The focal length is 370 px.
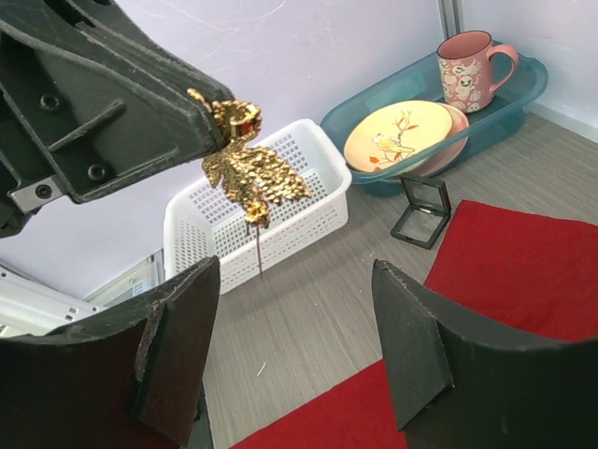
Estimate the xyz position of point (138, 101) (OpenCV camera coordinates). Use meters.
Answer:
(-0.050, -0.038, 0.112)

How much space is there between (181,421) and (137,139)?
0.09 metres

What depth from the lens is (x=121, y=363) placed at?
6.9 cm

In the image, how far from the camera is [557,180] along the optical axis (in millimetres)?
531

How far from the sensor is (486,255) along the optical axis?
1.640ft

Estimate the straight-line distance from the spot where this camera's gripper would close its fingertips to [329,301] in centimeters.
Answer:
43.0

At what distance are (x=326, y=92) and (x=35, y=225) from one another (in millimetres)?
629

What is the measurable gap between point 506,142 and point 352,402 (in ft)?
1.58

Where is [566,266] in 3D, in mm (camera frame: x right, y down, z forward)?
(328, 52, 446)

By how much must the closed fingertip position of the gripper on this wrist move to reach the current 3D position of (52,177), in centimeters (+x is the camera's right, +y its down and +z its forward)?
(-10.1, -3.8, 0.3)

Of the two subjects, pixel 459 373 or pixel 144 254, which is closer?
pixel 459 373

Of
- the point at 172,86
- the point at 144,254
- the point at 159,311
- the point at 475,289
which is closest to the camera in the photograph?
the point at 159,311

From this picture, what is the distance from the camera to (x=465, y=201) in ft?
1.86

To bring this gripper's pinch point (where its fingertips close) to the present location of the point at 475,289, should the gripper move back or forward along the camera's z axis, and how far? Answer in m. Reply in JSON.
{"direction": "forward", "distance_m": 0.328}

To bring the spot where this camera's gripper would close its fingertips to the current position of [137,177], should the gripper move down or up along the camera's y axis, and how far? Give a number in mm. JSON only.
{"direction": "up", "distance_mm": 35}

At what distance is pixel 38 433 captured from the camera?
5.2 cm

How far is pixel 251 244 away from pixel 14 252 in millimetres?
514

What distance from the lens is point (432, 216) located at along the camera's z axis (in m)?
0.58

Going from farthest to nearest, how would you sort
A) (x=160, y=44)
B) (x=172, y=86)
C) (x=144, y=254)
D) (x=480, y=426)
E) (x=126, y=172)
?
(x=144, y=254) > (x=160, y=44) > (x=126, y=172) > (x=172, y=86) > (x=480, y=426)

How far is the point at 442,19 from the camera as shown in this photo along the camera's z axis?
0.71m

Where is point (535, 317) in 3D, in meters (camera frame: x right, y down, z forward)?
(0.274, 0.109, 0.421)

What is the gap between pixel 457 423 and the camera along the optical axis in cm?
7.1

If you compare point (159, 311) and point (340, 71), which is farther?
point (340, 71)

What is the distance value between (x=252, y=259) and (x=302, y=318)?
0.421ft

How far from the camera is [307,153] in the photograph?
0.76 metres

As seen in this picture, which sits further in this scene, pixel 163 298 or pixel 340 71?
pixel 340 71

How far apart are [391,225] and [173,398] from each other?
541 millimetres
